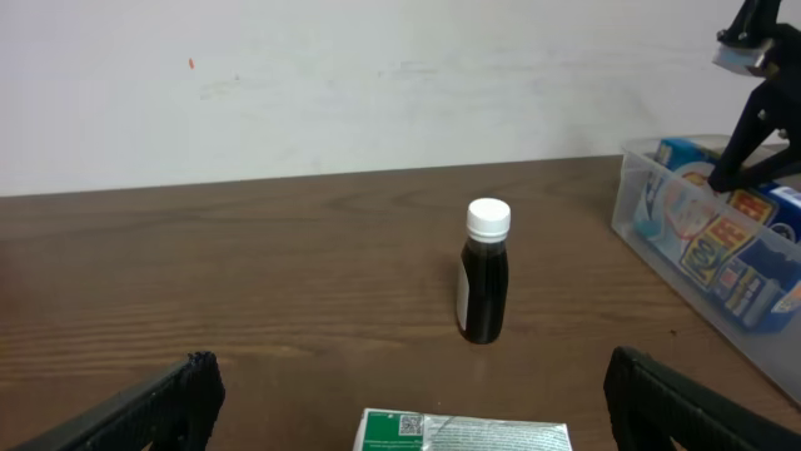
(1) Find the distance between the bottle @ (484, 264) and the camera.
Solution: 0.289 m.
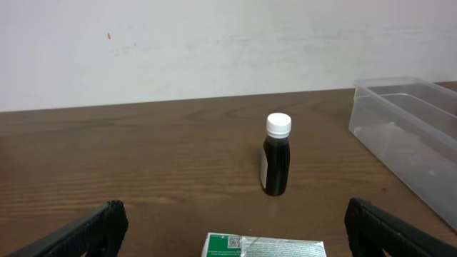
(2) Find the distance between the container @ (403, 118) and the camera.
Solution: 0.312 m.
